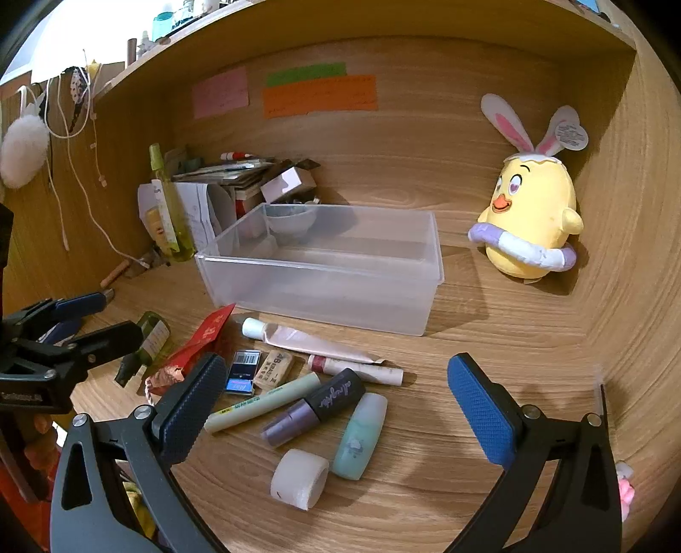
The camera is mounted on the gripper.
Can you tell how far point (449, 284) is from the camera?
0.322 m
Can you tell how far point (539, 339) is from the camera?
0.227 m
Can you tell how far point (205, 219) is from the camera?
0.373 m
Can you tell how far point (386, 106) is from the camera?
0.349 m
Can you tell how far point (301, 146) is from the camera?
0.430 m
